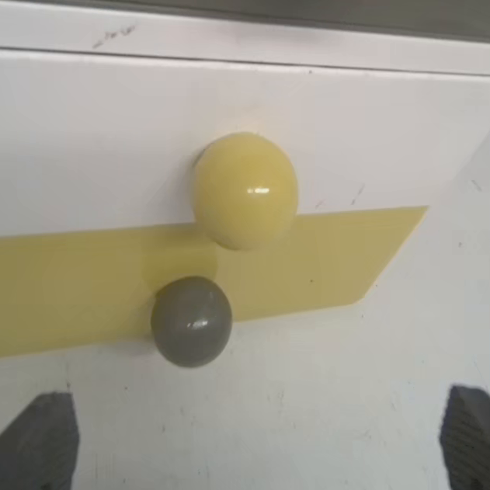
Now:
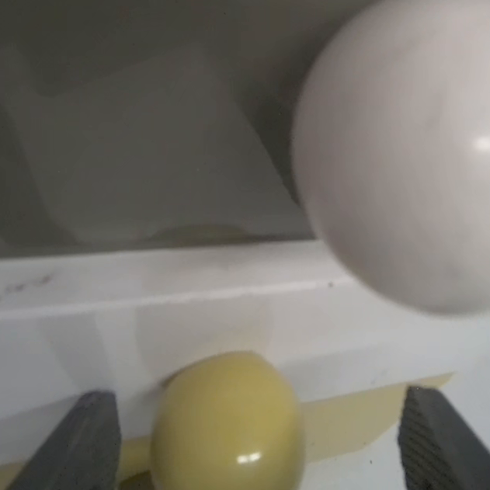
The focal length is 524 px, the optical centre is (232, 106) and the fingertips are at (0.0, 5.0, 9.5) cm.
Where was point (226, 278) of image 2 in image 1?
[239, 51]
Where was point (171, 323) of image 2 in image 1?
[204, 90]
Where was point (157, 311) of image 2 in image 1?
[195, 75]
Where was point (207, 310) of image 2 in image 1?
[227, 81]
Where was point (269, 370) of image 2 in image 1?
[271, 143]
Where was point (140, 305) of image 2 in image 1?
[184, 67]
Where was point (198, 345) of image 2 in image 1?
[222, 119]
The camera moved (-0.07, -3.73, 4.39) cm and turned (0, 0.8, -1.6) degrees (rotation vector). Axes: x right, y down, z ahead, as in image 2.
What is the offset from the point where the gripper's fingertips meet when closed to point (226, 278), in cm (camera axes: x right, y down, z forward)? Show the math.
Match in image 1: (239, 51)
Lens distortion: small
With the camera's turn undone = (239, 51) rotated by (0, -0.8, 1.6) degrees = (233, 51)
Shift in y = 51 − 278 = -227 px
Pixels from centre = 51 − 106 = -55 px
Depth = (focal length × move down − pixels from centre × move ahead) / shift = (524 × (-3.73) − (-55) × 4.39) / (-227) = (-1954.52 − (-241.45)) / (-227) = -1713.07 / (-227) = 7.5 cm
Right of the camera ≈ -0.1 cm
Down from the camera ≈ 2.3 cm
Offset = (right, down, depth) − fingertips = (-0.1, 2.3, 7.5) − (0.0, 5.0, 9.5) = (-0.1, -2.7, -2.0) cm
Between the fingers? no
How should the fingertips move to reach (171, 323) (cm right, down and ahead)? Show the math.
Match in image 1: (204, 90)
Lens distortion: small
With the camera's turn undone = (204, 90) rotated by (0, -0.8, 1.6) degrees = (197, 89)
Shift in y = 89 − 323 = -234 px
Pixels from centre = 89 − 106 = -17 px
Depth = (focal length × move down − pixels from centre × move ahead) / shift = (524 × (-3.73) − (-17) × 4.39) / (-234) = (-1954.52 − (-74.63)) / (-234) = -1879.89 / (-234) = 8.0 cm
Right of the camera ≈ -1.0 cm
Down from the camera ≈ 3.1 cm
Offset = (right, down, depth) − fingertips = (-1.0, 3.1, 8.0) − (0.0, 5.0, 9.5) = (-1.0, -1.9, -1.5) cm
Between the fingers? no
